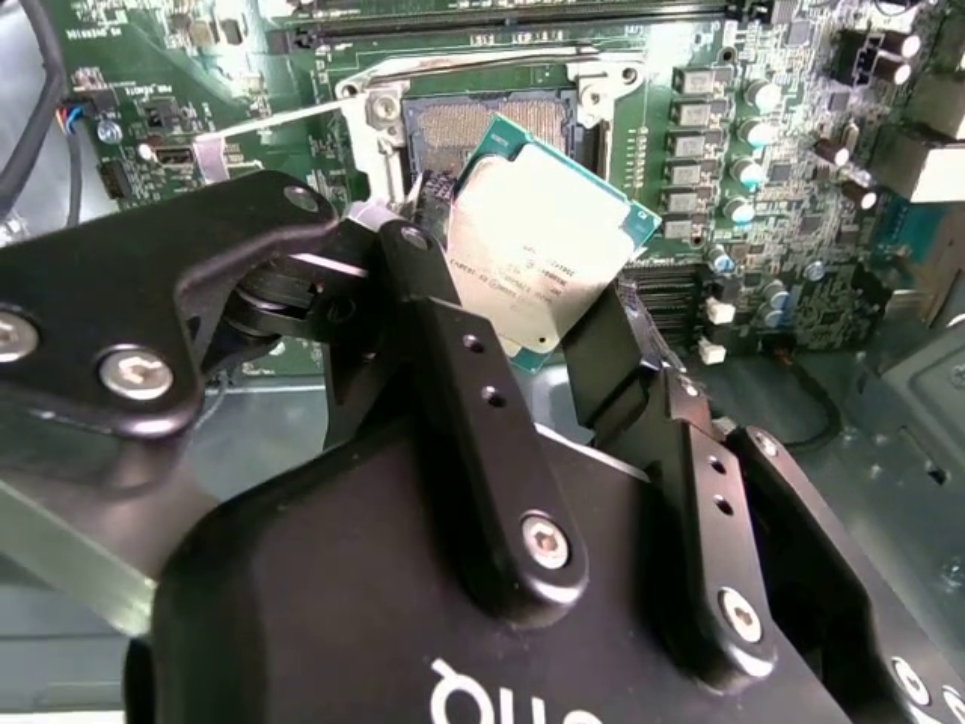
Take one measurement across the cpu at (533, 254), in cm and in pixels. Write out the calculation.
True span ≈ 4.4 cm
Edges: (451, 200), (596, 296)
Apparent span = √((596 - 451)² + (296 - 200)²) = 174 px
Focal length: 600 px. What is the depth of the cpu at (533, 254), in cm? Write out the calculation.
Depth = focal length · true span / apparent span = 600 · 4.4 / 174 = 15.2 cm
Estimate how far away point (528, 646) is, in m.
0.063
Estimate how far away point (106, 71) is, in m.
0.199
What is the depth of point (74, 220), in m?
0.184
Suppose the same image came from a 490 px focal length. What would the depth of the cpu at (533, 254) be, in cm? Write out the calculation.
Depth = focal length · true span / apparent span = 490 · 4.4 / 174 = 12.4 cm
